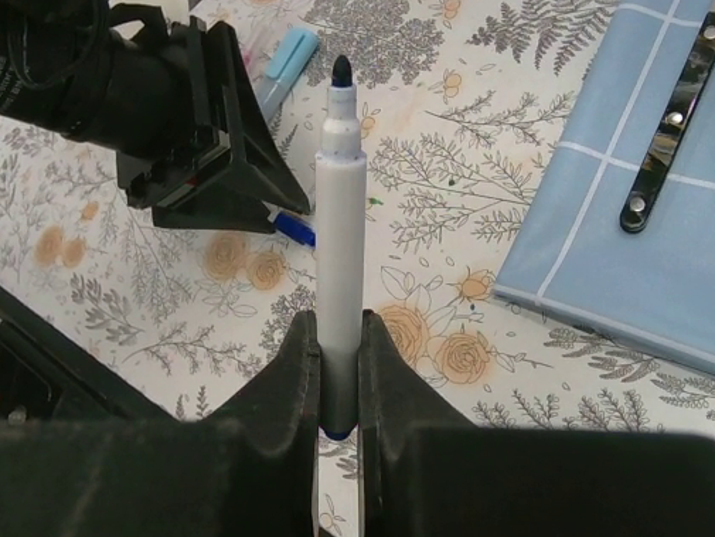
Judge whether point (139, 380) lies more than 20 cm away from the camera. Yes.
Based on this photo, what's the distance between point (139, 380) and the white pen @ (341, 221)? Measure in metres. Around 0.34 m, point to point.
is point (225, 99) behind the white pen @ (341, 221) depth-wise Yes.
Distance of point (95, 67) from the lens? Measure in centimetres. It's roughly 25 cm from the lens.
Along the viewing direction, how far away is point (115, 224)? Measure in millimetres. Depth: 462 mm.
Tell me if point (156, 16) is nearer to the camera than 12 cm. No.
